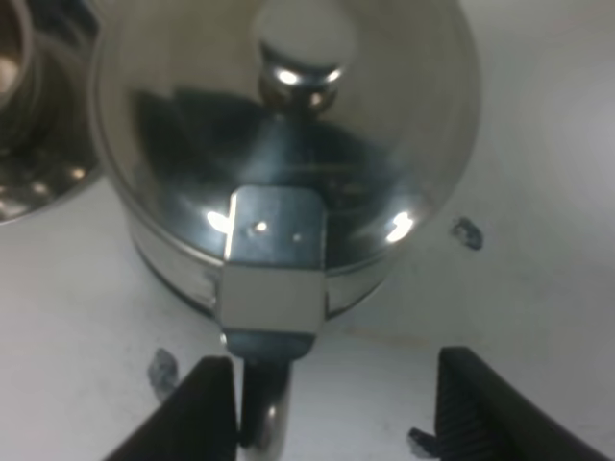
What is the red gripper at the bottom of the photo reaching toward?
The gripper is black, not red; it's by the metal pot's handle.
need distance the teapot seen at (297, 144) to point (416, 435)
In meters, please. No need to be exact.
0.12
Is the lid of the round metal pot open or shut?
The lid is shut.
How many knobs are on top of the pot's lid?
There is one knob on the lid.
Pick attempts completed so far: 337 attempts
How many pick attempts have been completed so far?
337 attempts
